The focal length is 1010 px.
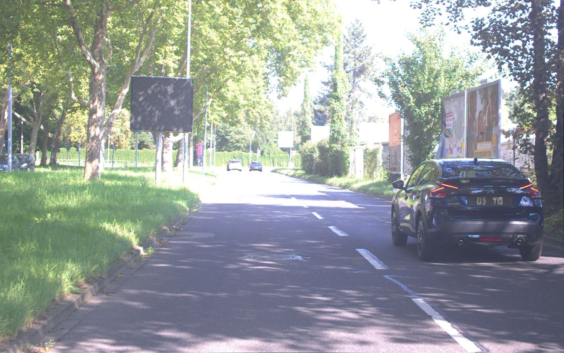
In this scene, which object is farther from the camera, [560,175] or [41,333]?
[560,175]

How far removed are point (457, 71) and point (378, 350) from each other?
91.5ft

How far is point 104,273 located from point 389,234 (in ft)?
30.1

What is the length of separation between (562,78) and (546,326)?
1155 centimetres

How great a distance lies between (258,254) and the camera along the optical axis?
15.7 metres

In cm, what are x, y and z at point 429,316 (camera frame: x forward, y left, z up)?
(957, -142, -135)

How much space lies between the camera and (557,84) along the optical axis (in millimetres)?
19669

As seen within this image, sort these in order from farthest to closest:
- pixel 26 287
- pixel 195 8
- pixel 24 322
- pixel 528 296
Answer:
pixel 195 8
pixel 528 296
pixel 26 287
pixel 24 322

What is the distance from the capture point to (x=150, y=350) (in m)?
7.82

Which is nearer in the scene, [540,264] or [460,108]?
[540,264]

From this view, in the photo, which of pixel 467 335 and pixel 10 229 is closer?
pixel 467 335

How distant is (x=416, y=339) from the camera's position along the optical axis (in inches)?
331

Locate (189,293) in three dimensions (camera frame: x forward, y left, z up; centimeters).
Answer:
(1100, 99, -131)

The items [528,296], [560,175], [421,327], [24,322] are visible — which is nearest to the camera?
[24,322]

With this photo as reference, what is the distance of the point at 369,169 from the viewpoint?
5825 cm

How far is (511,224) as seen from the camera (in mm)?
13547

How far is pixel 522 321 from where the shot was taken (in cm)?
939

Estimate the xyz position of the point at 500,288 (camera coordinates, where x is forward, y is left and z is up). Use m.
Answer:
(11.74, -2.57, -1.33)

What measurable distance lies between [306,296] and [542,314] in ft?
8.35

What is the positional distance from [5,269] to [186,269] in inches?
159

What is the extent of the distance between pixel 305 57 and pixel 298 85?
1630 millimetres

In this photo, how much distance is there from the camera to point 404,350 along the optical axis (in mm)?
7938

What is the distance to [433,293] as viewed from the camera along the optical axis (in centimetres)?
1119
